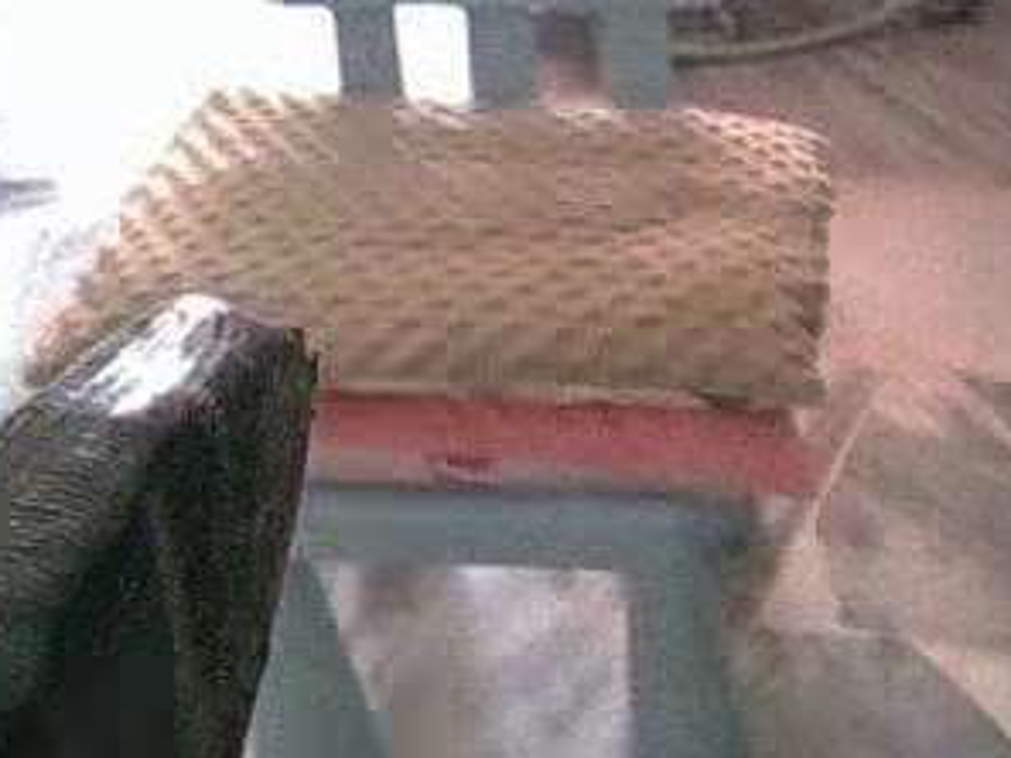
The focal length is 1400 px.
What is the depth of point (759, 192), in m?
0.842
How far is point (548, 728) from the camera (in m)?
1.021
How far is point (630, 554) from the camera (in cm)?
81.0
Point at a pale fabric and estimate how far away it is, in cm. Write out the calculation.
Location: (449, 247)
Edge pixels: (102, 232), (826, 259)
Span in pixels = √((826 − 102)² + (259 − 232)²) = 725 px
Real span ≈ 43.4 cm
Distance from the camera = focal length × real span ÷ span in pixels = 1400 × 43.4 ÷ 725 = 83.8 cm
